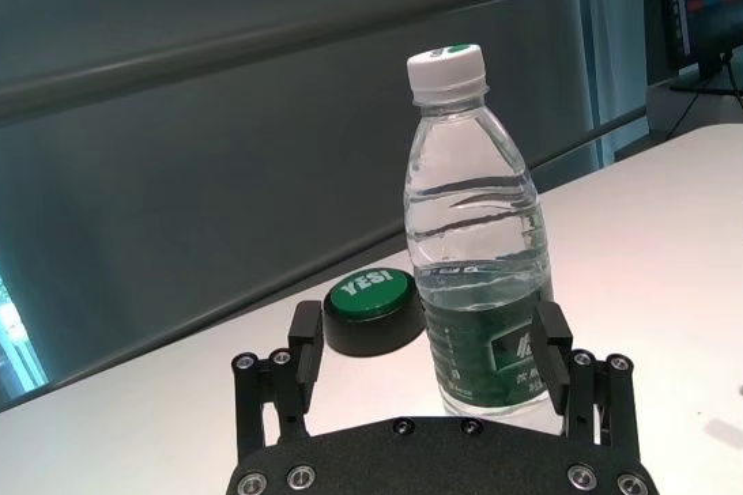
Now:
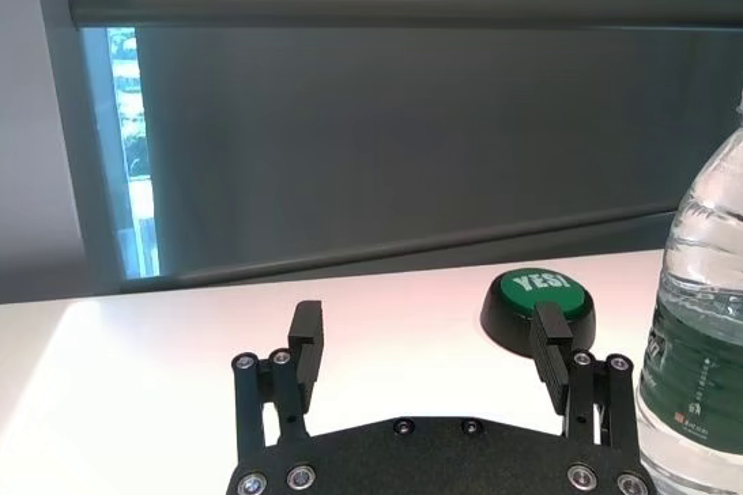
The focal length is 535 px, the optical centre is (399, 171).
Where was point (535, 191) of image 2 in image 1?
hidden
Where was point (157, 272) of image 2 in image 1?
[41, 382]
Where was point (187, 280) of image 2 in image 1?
[67, 385]
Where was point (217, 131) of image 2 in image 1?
[65, 221]
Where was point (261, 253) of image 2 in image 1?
[155, 328]
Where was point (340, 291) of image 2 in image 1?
[194, 353]
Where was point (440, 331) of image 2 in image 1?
hidden
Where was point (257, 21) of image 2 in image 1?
[55, 105]
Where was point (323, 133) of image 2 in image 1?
[181, 191]
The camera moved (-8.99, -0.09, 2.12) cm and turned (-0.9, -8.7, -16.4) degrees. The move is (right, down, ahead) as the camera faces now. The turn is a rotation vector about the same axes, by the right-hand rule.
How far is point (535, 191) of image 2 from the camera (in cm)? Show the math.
In image 1: hidden, so can't triangulate
Estimated depth ≈ 112.4 cm
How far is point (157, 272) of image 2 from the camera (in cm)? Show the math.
In image 1: (41, 382)
Lens distortion: small
Corrected for the turn = (41, 382) rotated by (0.9, 8.7, 16.4) degrees = (111, 266)
Disparity in x = 111 - 157 = -46 px
Pixels from centre = 111 - 399 = -288 px
Depth = (focal length · move right - pixels from centre · move ahead) / disparity = (535 · (-8.99) - (-288) · 2.12) / (-46) = (-4809.65 - (-610.56)) / (-46) = -4199.09 / (-46) = 91.3 cm
